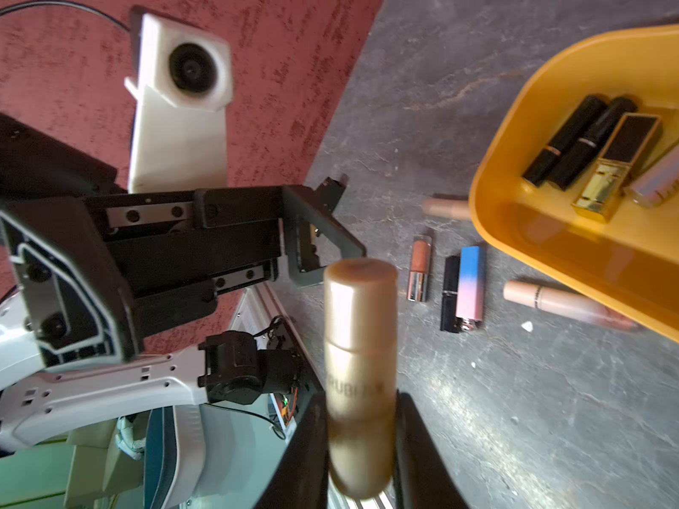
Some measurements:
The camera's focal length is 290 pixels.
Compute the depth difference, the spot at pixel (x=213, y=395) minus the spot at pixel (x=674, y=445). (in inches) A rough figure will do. 8 in
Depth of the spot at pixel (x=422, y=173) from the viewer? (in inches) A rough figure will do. 15 in
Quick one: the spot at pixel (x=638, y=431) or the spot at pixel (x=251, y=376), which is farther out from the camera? the spot at pixel (x=251, y=376)
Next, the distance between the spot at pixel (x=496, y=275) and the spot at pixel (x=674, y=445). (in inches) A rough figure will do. 6 in
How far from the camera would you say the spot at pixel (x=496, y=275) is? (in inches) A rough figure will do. 11 in
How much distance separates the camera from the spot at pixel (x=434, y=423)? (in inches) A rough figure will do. 12 in
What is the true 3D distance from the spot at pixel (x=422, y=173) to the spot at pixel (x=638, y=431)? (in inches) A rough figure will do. 12 in
